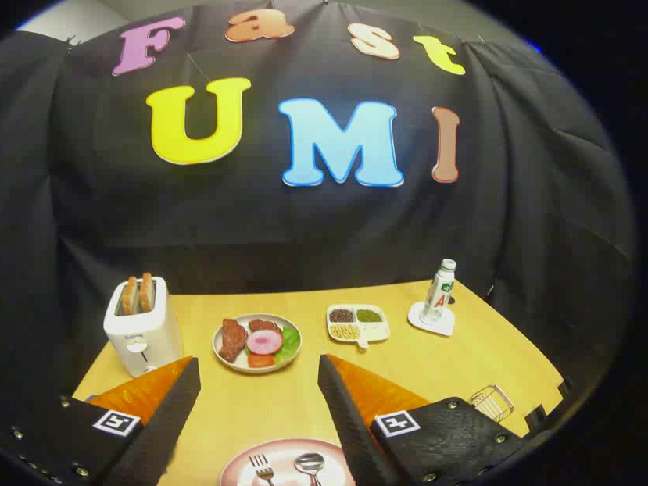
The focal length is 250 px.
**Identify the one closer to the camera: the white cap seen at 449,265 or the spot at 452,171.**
the white cap seen at 449,265

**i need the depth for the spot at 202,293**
679 millimetres

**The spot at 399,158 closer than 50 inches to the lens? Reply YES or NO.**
YES

